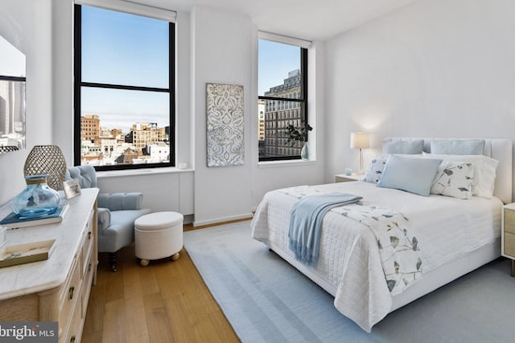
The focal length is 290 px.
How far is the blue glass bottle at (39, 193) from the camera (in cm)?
144.7
